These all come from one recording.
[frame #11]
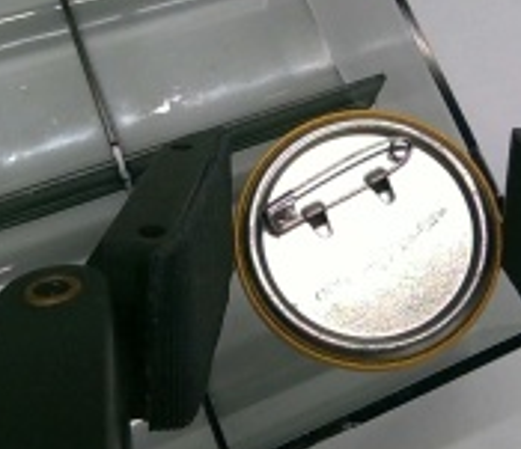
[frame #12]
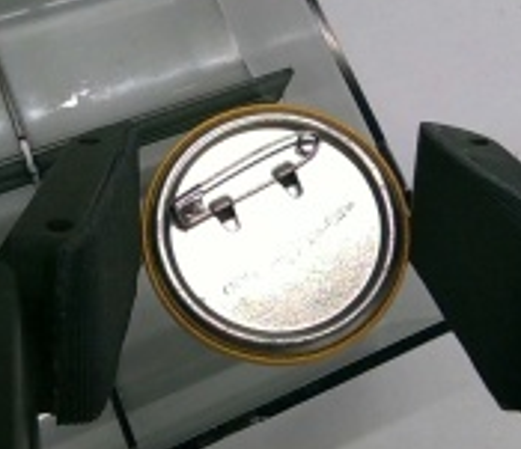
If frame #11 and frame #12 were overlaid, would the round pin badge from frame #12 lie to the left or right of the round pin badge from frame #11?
left
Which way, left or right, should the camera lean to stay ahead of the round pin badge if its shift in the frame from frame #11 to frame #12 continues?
left
